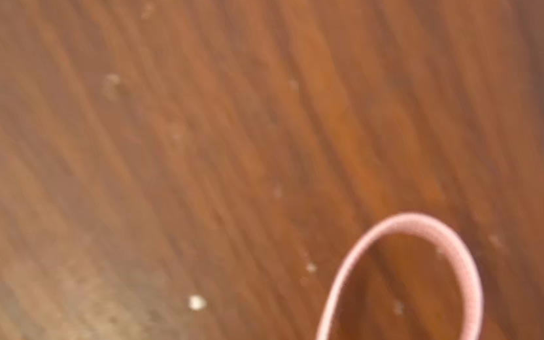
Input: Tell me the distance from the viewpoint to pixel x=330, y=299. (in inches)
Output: 3.2 in
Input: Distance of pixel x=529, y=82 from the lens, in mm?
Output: 85 mm
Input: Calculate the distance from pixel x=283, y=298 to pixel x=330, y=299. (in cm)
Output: 0.9 cm
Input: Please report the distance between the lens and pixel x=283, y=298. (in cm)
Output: 8.3 cm
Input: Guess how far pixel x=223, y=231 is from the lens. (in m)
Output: 0.086 m
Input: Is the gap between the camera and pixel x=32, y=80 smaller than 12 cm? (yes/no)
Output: yes
